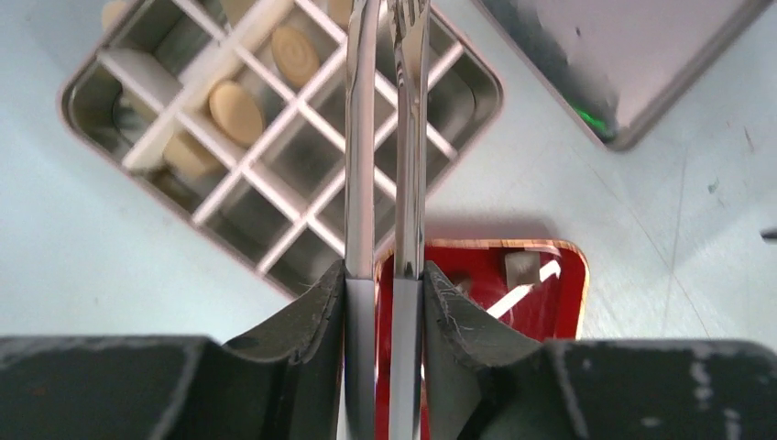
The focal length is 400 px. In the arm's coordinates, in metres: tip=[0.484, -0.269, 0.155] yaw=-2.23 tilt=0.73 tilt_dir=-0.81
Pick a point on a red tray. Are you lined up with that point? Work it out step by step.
Red tray: at (559, 312)
Spot straight below the gripper: (384, 267)
Error right in the picture ≈ 0.162 m
Error up in the picture ≈ -0.086 m
Picture right, in the arm's axes = (cos(yaw), sin(yaw)) = (cos(-2.23), sin(-2.23)) = (-0.612, -0.790)
Picture up, in the arm's axes = (-sin(yaw), cos(yaw)) = (0.790, -0.612)
Move = error right × picture right + error up × picture up = 0.162 × (-0.612, -0.790) + (-0.086) × (0.790, -0.612) = (-0.167, -0.075) m
Goal = tip + move = (0.484, -0.269) + (-0.167, -0.075) = (0.317, -0.344) m
Length of the move = √((-0.167)² + (-0.075)²) = 0.183 m
Lined up (within 0.02 m)? 0.183 ≥ 0.02, so no
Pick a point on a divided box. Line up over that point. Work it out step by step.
Divided box: at (96, 78)
Spot straight below the gripper: (384, 267)
Error right in the picture ≈ -0.148 m
Error up in the picture ≈ 0.085 m
Picture right, in the arm's axes = (cos(yaw), sin(yaw)) = (cos(-2.23), sin(-2.23)) = (-0.612, -0.790)
Picture up, in the arm's axes = (-sin(yaw), cos(yaw)) = (0.790, -0.612)
Move = error right × picture right + error up × picture up = -0.148 × (-0.612, -0.790) + 0.085 × (0.790, -0.612) = (0.158, 0.065) m
Goal = tip + move = (0.484, -0.269) + (0.158, 0.065) = (0.642, -0.204) m
Length of the move = √(0.158² + 0.065²) = 0.171 m
Lined up to begin with (within 0.02 m)? 0.171 ≥ 0.02, so no
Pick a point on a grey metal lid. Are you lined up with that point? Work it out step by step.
Grey metal lid: at (632, 55)
Spot straight below the gripper: (384, 267)
Error right in the picture ≈ 0.205 m
Error up in the picture ≈ 0.116 m
Picture right, in the arm's axes = (cos(yaw), sin(yaw)) = (cos(-2.23), sin(-2.23)) = (-0.612, -0.790)
Picture up, in the arm's axes = (-sin(yaw), cos(yaw)) = (0.790, -0.612)
Move = error right × picture right + error up × picture up = 0.205 × (-0.612, -0.790) + 0.116 × (0.790, -0.612) = (-0.034, -0.233) m
Goal = tip + move = (0.484, -0.269) + (-0.034, -0.233) = (0.450, -0.502) m
Length of the move = √((-0.034)² + (-0.233)²) = 0.235 m
Lined up (within 0.02 m)? 0.235 ≥ 0.02, so no
